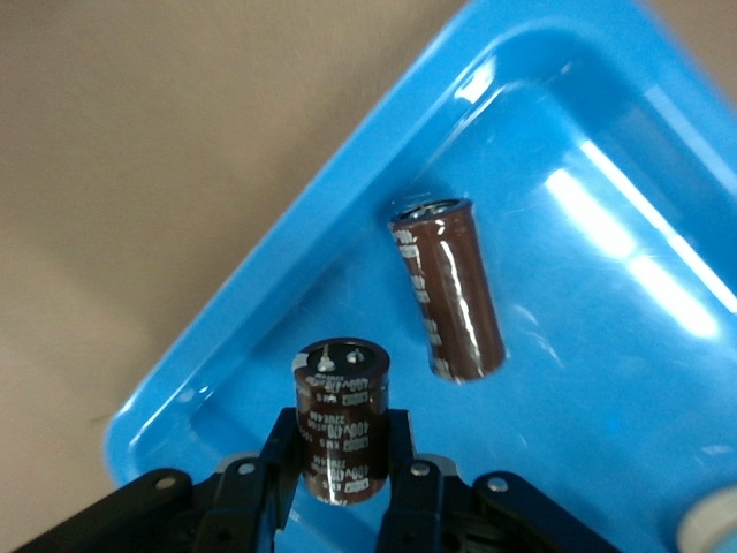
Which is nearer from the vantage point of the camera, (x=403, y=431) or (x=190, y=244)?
(x=403, y=431)

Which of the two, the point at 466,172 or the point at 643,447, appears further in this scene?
the point at 643,447

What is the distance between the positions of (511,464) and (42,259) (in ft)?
0.75

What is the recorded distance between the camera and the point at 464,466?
0.673 feet

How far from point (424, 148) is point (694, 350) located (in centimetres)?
13.4

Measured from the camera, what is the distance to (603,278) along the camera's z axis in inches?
6.62

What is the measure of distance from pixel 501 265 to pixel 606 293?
0.136 ft

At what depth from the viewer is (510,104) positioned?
150mm

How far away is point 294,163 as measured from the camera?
6.62 inches

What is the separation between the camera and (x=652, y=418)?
186mm

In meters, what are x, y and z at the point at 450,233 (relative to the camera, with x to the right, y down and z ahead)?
(0.024, -0.015, 0.139)

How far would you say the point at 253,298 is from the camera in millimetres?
150

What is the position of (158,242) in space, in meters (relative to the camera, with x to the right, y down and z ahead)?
(-0.089, -0.016, 0.186)

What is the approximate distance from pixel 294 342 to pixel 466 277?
8.4 cm

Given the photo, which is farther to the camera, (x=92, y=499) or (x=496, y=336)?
(x=92, y=499)

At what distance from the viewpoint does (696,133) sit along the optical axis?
12.4 cm

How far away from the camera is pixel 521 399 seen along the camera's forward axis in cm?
19.0

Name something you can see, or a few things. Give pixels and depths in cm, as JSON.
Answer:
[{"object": "blue tray", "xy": [230, 346], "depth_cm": 16.6}, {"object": "upright brown capacitor", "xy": [341, 421], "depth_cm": 12.7}]
